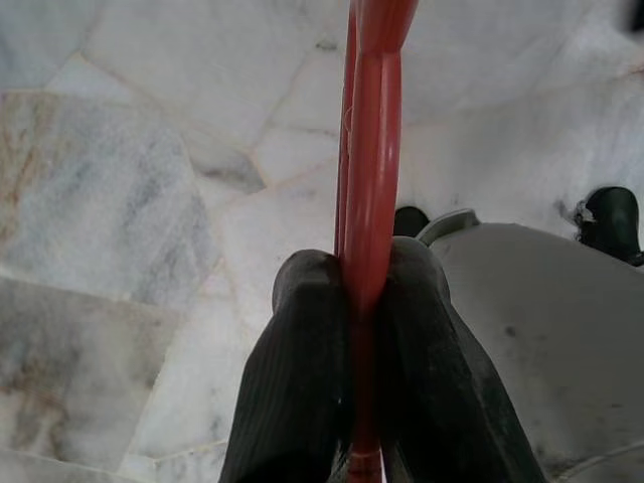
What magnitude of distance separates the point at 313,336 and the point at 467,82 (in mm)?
603

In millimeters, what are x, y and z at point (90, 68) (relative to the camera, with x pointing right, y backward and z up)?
(-373, -643, 273)

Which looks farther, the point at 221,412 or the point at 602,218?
the point at 221,412

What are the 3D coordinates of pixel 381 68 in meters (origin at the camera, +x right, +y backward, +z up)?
(0.009, -0.066, 0.028)

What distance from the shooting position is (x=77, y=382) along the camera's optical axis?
0.704 m

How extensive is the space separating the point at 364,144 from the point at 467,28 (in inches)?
23.80

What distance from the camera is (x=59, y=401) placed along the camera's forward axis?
712mm

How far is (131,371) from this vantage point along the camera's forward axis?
69.0 centimetres

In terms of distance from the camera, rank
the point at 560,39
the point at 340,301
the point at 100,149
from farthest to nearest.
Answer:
the point at 100,149
the point at 560,39
the point at 340,301

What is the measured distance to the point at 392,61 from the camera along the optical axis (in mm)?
66

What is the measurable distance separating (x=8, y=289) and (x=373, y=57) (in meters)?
0.849

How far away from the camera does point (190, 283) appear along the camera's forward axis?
0.661 m

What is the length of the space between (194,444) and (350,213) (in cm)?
75.1

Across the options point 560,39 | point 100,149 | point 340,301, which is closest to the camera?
point 340,301

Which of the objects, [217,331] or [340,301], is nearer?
[340,301]

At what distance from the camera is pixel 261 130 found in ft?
2.034

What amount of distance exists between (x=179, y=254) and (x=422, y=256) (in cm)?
63.3

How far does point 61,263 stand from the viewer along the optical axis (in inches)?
26.91

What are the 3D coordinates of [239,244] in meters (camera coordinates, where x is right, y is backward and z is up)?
(-0.135, -0.645, -0.004)

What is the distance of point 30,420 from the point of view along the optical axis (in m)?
0.722

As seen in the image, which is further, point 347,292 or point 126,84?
point 126,84

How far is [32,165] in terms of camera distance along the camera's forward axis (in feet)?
2.209

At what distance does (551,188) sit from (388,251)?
23.94 inches
